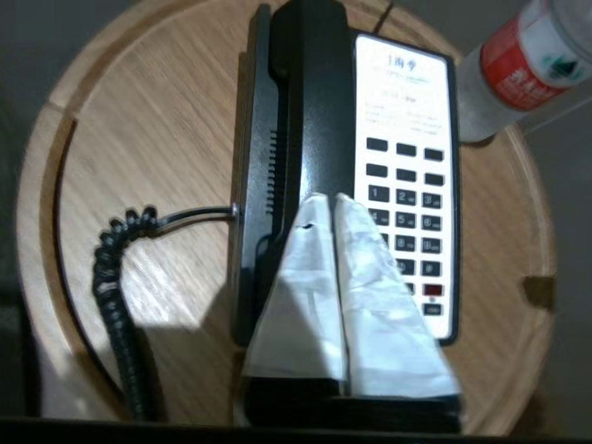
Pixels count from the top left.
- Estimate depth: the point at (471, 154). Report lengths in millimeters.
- Roughly 359 mm from the viewpoint.
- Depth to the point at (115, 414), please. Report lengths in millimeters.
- It's 211 mm away.
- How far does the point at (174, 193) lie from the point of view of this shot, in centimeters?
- Depth: 25.9 cm.
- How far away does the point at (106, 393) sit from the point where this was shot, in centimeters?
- Looks like 21.1 cm.
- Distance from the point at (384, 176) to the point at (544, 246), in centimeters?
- 19.2 cm
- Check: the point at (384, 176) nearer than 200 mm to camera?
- No
